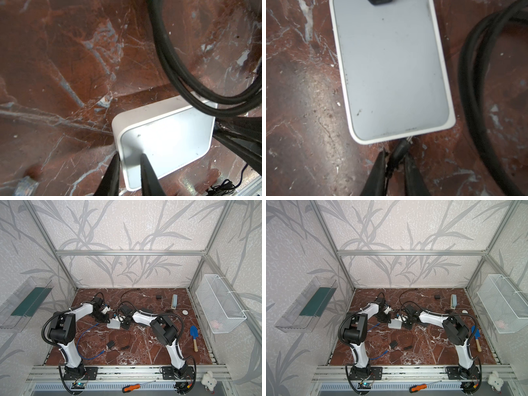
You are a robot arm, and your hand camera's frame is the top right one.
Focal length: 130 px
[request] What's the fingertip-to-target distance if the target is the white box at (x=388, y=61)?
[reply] My estimate: 6.4 centimetres.
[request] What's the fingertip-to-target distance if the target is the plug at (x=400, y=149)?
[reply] My estimate: 0.8 centimetres.
